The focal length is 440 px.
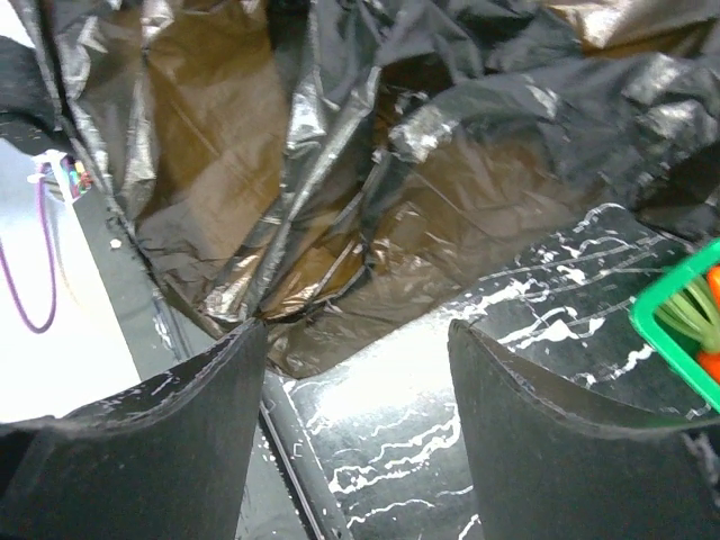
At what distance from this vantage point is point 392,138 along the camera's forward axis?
10.3 cm

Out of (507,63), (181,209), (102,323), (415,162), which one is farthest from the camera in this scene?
(102,323)

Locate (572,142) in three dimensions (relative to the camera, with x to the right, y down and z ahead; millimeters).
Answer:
(46, -30, 98)

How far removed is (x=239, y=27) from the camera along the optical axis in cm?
18.0

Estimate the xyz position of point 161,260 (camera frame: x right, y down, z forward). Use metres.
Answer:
(-0.075, -0.005, 0.163)

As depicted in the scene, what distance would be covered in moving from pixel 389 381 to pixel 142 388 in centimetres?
33.6

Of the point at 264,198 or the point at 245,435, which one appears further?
the point at 264,198

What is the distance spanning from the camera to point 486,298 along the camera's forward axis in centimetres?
38.3

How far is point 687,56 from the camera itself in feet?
0.39

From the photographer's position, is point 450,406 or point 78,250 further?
point 78,250

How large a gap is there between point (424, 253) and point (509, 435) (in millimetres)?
52

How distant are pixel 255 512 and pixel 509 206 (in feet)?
1.48

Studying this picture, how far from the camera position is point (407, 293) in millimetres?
129

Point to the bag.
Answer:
(339, 169)

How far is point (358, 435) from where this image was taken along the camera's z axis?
41.7 cm

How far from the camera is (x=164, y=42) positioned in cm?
16.7

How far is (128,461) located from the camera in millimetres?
60
